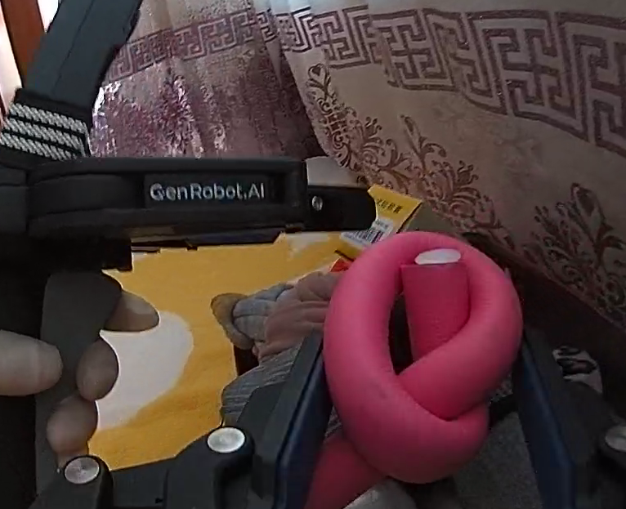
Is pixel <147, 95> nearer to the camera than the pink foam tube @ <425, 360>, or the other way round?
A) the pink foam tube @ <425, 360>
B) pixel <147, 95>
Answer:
A
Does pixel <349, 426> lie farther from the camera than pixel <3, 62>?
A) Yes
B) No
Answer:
B
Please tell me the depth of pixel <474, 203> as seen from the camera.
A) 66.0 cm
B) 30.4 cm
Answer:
B
